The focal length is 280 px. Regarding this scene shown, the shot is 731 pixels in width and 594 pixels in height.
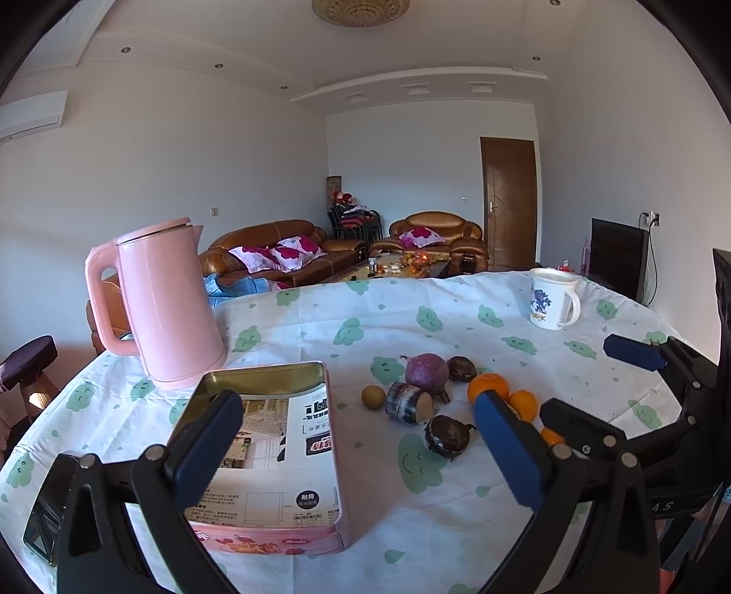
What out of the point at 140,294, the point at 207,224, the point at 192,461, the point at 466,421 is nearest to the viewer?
the point at 192,461

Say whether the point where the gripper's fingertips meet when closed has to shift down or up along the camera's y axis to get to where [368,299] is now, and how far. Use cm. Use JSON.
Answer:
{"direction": "up", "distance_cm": 5.9}

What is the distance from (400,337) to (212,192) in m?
2.933

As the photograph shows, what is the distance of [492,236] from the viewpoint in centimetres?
392.8

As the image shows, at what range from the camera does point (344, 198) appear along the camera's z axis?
4287 mm

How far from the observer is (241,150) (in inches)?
107.50

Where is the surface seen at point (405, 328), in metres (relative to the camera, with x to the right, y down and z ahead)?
(0.080, 0.027, 0.467)

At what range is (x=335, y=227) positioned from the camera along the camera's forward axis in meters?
4.298

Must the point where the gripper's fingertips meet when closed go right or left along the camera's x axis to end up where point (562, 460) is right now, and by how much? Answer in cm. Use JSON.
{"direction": "right", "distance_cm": 6.0}

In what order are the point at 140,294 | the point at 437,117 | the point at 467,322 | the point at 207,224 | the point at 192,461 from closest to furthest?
the point at 192,461
the point at 140,294
the point at 467,322
the point at 207,224
the point at 437,117

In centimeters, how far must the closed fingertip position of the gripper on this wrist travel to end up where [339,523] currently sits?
9.2

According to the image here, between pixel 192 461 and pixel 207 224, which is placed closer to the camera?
pixel 192 461

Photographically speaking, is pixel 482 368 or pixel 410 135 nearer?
pixel 482 368

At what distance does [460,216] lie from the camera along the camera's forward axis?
3974 mm

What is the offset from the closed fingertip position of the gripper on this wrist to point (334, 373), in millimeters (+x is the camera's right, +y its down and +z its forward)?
(-31, 46, 234)

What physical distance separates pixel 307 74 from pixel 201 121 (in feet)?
5.113

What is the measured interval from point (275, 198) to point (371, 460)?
3.763 meters

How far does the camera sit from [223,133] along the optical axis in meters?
2.416

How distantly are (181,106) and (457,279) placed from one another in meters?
3.117

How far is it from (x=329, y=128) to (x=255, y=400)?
5.172 m

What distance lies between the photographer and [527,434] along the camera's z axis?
71 millimetres

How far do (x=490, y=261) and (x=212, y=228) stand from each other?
394.9 cm

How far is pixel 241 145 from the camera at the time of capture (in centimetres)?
271.4

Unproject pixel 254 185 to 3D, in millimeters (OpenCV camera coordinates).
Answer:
(-1275, -1576, 3040)

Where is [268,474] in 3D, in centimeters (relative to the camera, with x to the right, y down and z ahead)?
(-8.0, 14.4, 21.0)

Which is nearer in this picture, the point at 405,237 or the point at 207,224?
the point at 207,224

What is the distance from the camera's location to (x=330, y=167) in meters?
4.475
